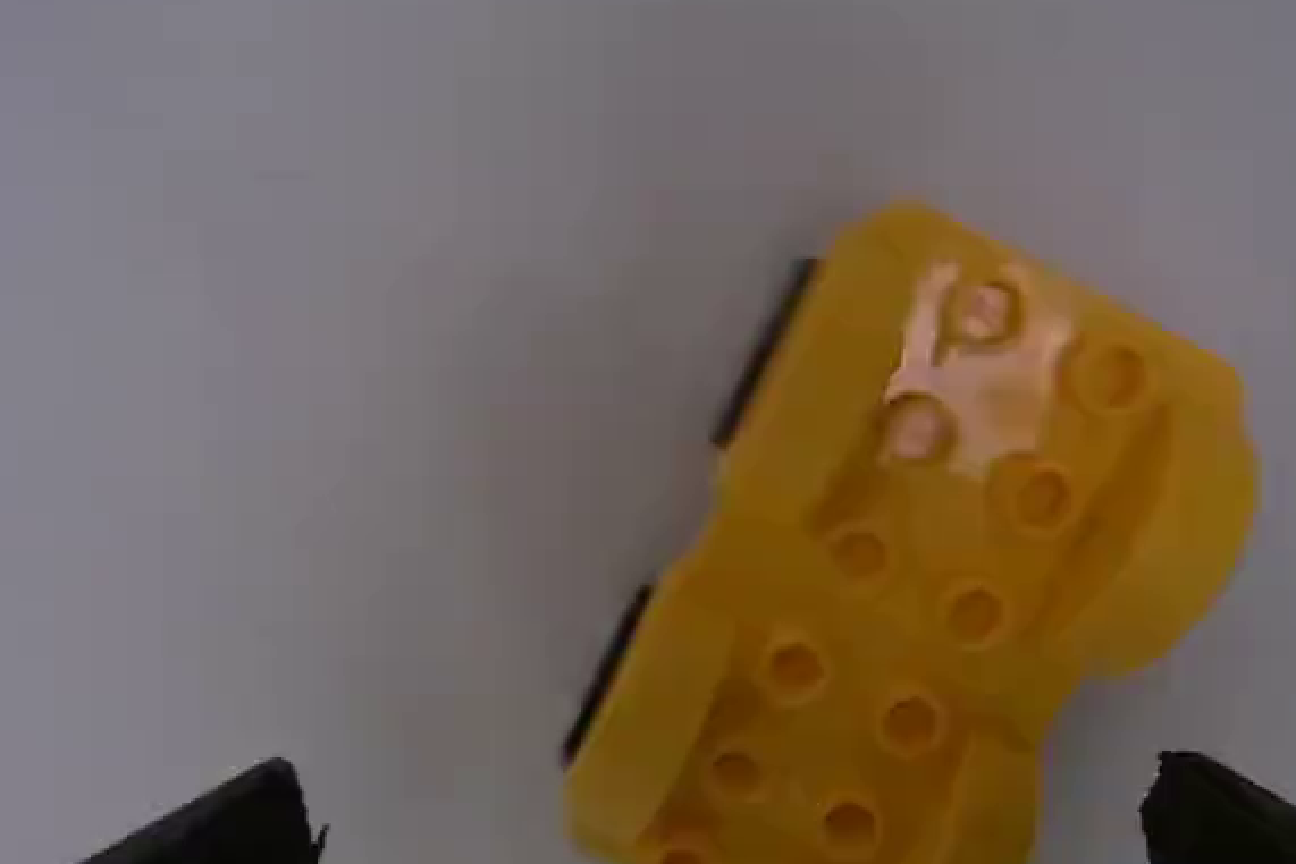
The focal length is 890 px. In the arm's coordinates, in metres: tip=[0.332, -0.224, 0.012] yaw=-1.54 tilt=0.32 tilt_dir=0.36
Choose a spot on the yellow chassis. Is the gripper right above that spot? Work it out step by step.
Yellow chassis: at (904, 593)
Where the gripper would land: (745, 740)
Error right in the image ≈ 0.020 m
Error up in the image ≈ 0.018 m
Image right, in the arm's axes = (cos(yaw), sin(yaw)) = (cos(-1.54), sin(-1.54)) = (0.031, -1.000)
Image up, in the arm's axes = (-sin(yaw), cos(yaw)) = (1.000, 0.031)
Move = error right × image right + error up × image up = 0.020 × (0.031, -1.000) + 0.018 × (1.000, 0.031) = (0.019, -0.019) m
New position = tip + move = (0.332, -0.224) + (0.019, -0.019) = (0.351, -0.243) m
Length of the move = √(0.019² + (-0.019)²) = 0.027 m
Lined up (within 0.02 m)? 0.027 ≥ 0.02, so no
